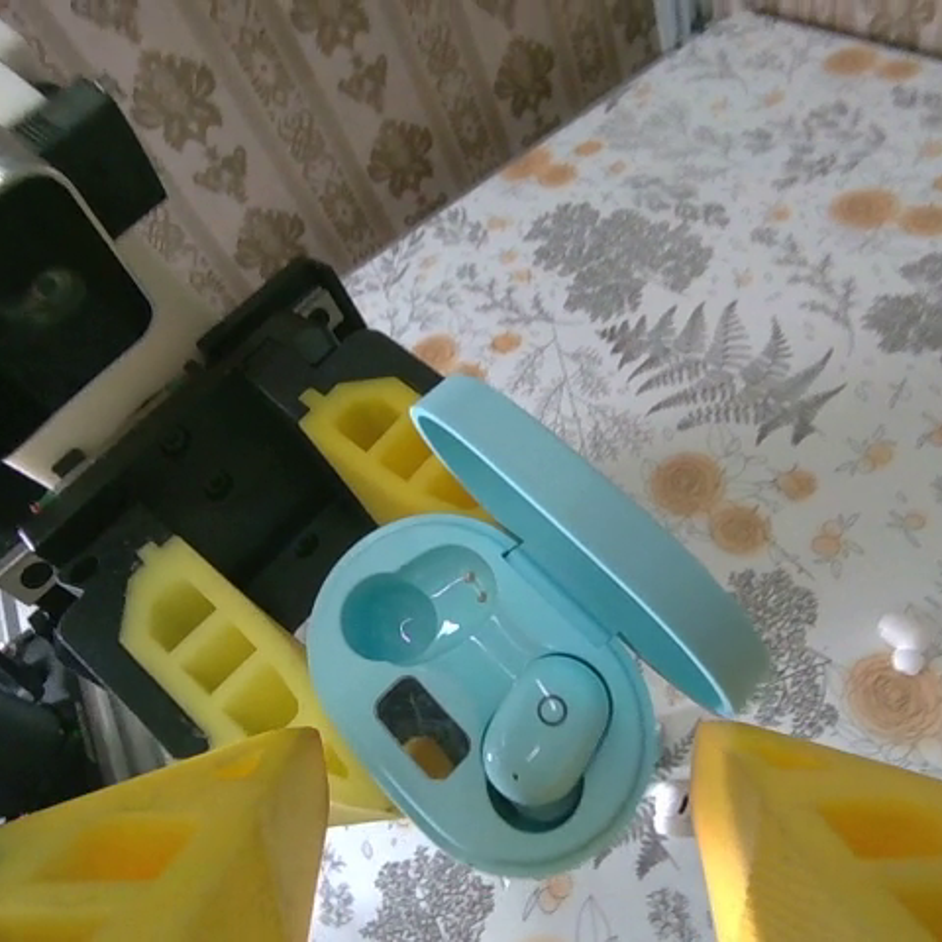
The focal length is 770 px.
Is the white-tipped earbud at (901,632) positioned nearer to the camera than the blue earbud at (544,734), or farther away from it? Pick closer or farther.
(A) farther
(B) closer
Answer: A
Using the blue earbud at (544,734) as the anchor, say whether the white-tipped earbud at (901,632) is right or left of it in the image.
(A) left
(B) right
Answer: B
